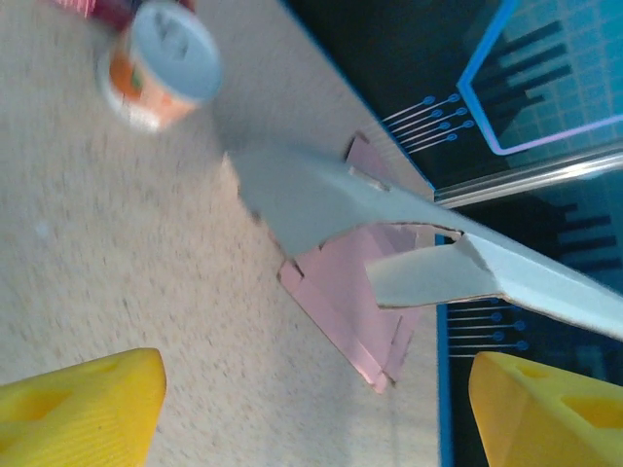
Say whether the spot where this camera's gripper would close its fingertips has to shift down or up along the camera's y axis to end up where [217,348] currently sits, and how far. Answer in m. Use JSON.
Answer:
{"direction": "down", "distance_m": 0.067}

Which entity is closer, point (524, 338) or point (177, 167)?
point (177, 167)

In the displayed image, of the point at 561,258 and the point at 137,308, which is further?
the point at 561,258

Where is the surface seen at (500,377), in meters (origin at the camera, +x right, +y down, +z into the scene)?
(0.040, 0.030, 0.079)

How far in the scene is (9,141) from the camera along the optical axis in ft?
0.785

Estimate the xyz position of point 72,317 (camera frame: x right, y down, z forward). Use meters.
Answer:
(-0.157, 0.056, 0.247)

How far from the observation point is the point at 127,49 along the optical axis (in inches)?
10.28

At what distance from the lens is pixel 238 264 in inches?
14.48

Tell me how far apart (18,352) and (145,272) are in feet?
0.303

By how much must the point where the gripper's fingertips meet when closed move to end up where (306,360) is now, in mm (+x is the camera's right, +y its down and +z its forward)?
(-7, 105, 322)

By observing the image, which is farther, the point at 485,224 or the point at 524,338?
the point at 485,224

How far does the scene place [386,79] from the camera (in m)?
0.648

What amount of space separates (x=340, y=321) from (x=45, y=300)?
0.321m

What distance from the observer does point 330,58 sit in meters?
0.618

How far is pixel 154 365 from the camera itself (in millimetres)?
89

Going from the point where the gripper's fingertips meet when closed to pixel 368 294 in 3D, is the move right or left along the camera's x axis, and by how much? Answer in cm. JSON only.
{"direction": "right", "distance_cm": 8.0}

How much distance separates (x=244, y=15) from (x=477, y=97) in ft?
1.396

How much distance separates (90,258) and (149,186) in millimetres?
76

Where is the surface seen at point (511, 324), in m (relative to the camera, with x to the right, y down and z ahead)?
(0.379, 0.173, 0.713)

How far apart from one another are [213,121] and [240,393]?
0.858 feet

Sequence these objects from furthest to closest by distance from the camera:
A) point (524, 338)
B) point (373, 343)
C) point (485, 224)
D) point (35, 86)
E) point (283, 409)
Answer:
point (485, 224) > point (524, 338) > point (373, 343) > point (283, 409) > point (35, 86)

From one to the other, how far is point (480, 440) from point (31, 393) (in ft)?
2.503

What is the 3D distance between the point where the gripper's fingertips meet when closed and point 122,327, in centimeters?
22.7

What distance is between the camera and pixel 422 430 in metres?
0.592

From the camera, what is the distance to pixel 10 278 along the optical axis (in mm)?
225

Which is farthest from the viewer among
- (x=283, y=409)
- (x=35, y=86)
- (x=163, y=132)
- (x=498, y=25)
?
(x=498, y=25)

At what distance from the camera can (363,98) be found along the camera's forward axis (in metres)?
0.687
